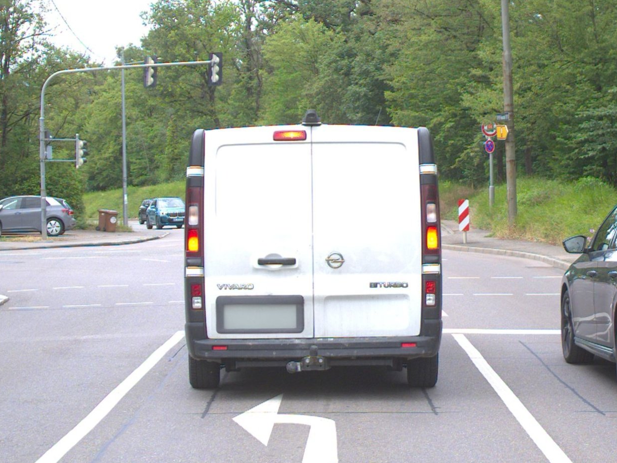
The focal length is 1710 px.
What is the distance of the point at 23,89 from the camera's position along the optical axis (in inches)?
2867

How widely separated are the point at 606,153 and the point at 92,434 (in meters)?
37.5

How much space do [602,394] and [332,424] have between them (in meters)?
2.54

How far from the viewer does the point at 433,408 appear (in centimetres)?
1185

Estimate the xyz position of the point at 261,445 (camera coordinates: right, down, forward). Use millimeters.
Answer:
(-272, 1234, 9944)

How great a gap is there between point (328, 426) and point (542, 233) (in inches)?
1222

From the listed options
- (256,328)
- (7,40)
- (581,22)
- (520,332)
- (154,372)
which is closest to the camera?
(256,328)

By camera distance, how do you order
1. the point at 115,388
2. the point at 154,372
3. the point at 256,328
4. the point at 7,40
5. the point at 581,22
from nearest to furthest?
the point at 256,328 → the point at 115,388 → the point at 154,372 → the point at 581,22 → the point at 7,40

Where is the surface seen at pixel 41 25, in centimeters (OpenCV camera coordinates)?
(-1173, -899, 7505)

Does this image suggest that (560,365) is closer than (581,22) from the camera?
Yes

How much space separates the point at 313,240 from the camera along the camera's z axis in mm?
11903

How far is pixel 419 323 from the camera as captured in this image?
470 inches

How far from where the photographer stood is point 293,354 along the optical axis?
38.7ft

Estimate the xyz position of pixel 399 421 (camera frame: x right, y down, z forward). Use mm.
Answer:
(588, 1218, 11035)

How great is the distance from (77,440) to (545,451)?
276cm

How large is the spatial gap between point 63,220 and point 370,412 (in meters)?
52.8

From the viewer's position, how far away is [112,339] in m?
17.4

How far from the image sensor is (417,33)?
78.3 metres

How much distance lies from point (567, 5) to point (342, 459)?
133ft

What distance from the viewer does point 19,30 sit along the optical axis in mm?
74271

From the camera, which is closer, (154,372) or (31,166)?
(154,372)

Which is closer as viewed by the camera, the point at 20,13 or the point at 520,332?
the point at 520,332

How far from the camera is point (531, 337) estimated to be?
17027mm
